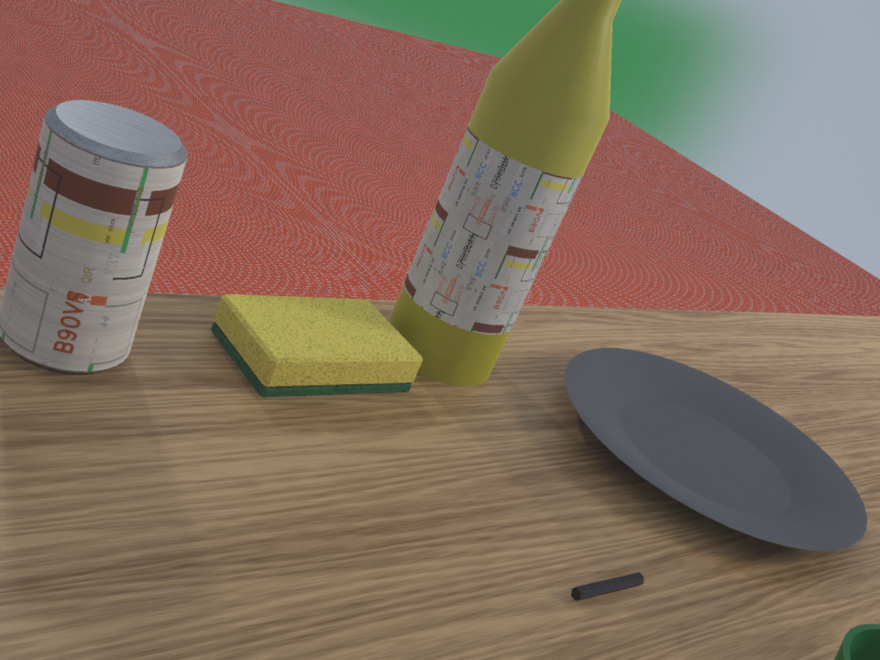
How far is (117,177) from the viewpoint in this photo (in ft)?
1.544

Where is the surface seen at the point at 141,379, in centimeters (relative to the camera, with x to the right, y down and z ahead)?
(-15.4, 2.6, 53.9)

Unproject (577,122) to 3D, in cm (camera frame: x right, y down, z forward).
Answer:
(7.8, -11.8, 59.3)

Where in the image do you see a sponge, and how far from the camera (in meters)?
[313, 346], 0.586 meters

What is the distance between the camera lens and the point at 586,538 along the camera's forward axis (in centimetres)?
56.8

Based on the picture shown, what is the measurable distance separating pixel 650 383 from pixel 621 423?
0.076 meters

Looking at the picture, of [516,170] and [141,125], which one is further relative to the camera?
[516,170]

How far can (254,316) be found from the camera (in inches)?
23.21

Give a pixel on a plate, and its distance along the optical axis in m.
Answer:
[716,449], 0.722 m

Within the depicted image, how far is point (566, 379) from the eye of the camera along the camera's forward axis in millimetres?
698

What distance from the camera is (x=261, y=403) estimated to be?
0.563 m

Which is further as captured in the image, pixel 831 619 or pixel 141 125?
pixel 831 619

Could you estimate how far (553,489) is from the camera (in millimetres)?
601

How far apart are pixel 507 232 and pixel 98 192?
24.3 centimetres

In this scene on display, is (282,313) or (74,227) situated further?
(282,313)

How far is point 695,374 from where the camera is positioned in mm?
798

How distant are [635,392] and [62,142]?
1.436ft

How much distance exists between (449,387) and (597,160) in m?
4.495

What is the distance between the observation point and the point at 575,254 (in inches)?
142.62
